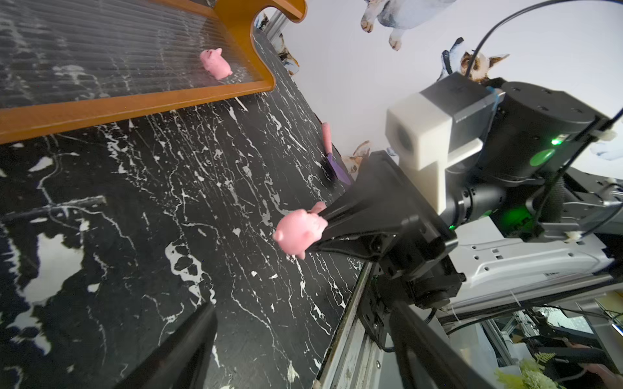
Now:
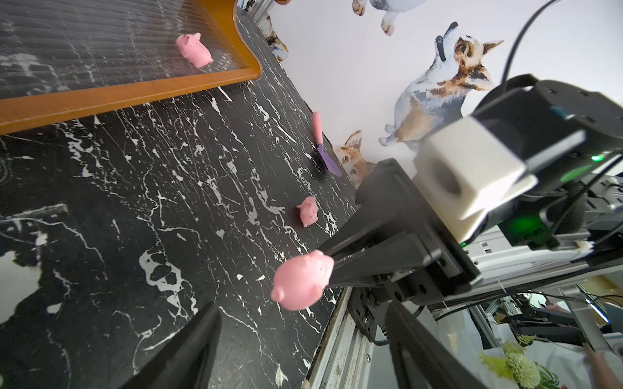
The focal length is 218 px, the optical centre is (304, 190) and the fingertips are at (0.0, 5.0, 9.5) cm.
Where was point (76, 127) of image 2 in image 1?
[114, 129]
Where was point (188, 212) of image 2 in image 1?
[208, 210]
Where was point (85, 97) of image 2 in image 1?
[122, 103]
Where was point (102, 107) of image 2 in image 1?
[135, 112]
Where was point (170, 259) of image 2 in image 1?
[192, 251]
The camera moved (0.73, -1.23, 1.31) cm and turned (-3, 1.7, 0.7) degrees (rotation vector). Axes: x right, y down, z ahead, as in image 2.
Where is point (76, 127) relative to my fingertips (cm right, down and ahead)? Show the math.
Match in image 1: (114, 129)
Lens distortion: small
Without the rotation = (114, 129) rotated by (3, -1.7, -0.7) degrees = (98, 117)
Shift in x = 98 − 76 = 22 px
Pixels from centre = 98 − 304 = -206 px
Depth = (focal length × move right − pixels from centre × move ahead) ÷ shift = (218 × 0.73 − (-206) × 1.31) ÷ 22 = (159.14 − (-269.86)) ÷ 22 = 429 ÷ 22 = 19.5 cm
Right of the camera ≈ -20.5 cm
Down from the camera ≈ -5.3 cm
Offset = (right, down, depth) − fingertips = (-20.5, -5.3, 19.5) − (0.0, 5.0, 9.5) = (-20.5, -10.3, 10.0) cm
Between the fingers? no
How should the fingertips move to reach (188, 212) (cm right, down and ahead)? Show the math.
Match in image 1: (208, 210)
Lens distortion: small
Without the rotation = (208, 210) rotated by (3, -1.7, -0.7) degrees = (201, 200)
Shift in x = 201 − 188 = 13 px
Pixels from centre = 201 − 304 = -103 px
Depth = (focal length × move right − pixels from centre × move ahead) ÷ shift = (218 × 0.73 − (-103) × 1.31) ÷ 13 = (159.14 − (-134.93)) ÷ 13 = 294.07 ÷ 13 = 22.6 cm
Right of the camera = (x − centre x) × depth ÷ focal length = (188 − 304) × 22.6 ÷ 218 = -12.0 cm
Down from the camera = (y − centre y) × depth ÷ focal length = (212 − 190) × 22.6 ÷ 218 = 2.3 cm
Offset = (right, down, depth) − fingertips = (-12.0, 2.3, 22.6) − (0.0, 5.0, 9.5) = (-12.0, -2.7, 13.1) cm
Between the fingers? no
